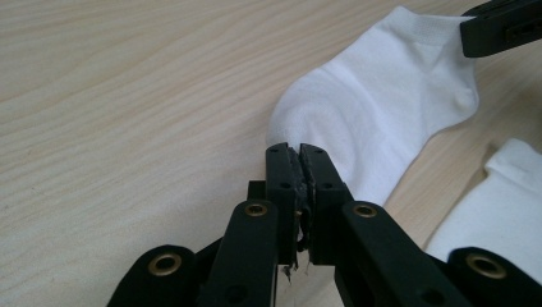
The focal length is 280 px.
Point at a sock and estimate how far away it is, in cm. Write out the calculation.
Pixel: (370, 105)
Endpoints: (340, 54), (427, 140)
Span in the image = sqrt((427 - 340)**2 + (140 - 54)**2) = 122 px
Actual span ~ 8.2 cm
Depth = focal length * actual span / span in the image = 280 * 8.2 / 122 = 18.8 cm
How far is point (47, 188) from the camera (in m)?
0.126
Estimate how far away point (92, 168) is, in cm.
13.5
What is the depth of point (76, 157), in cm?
13.6
